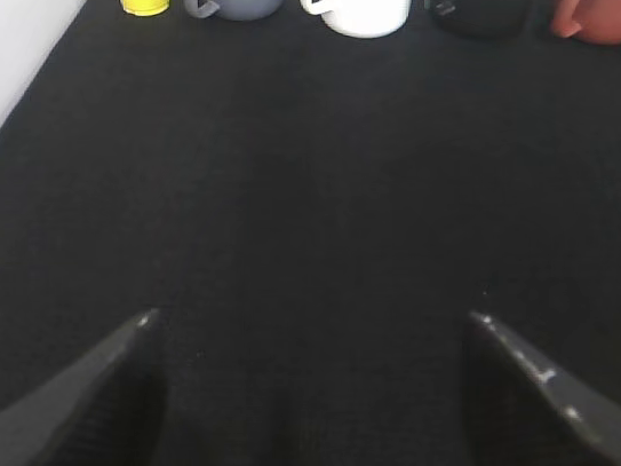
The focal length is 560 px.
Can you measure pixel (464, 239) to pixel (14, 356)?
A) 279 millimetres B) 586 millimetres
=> A)
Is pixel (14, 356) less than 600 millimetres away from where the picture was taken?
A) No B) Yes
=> B)
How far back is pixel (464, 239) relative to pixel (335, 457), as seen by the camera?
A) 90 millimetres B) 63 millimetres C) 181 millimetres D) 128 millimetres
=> A)
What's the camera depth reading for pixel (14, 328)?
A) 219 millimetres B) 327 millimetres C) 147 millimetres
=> B)
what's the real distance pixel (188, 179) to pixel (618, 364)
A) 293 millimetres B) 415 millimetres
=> A)
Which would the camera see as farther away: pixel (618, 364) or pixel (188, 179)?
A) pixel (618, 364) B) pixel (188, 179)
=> B)
